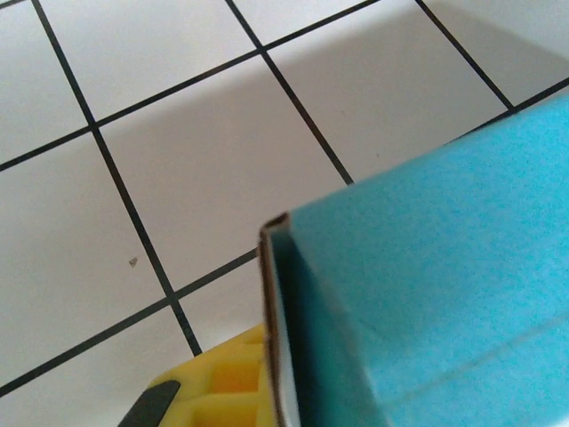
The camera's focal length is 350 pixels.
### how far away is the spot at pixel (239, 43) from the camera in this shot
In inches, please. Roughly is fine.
about 8 in

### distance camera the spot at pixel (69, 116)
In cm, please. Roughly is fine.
about 18 cm

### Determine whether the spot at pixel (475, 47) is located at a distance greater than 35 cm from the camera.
no

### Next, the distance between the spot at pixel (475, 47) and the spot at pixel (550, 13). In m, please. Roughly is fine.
about 0.05 m

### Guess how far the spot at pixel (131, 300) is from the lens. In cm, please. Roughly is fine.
about 16 cm

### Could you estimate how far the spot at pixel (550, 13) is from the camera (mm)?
about 206 mm

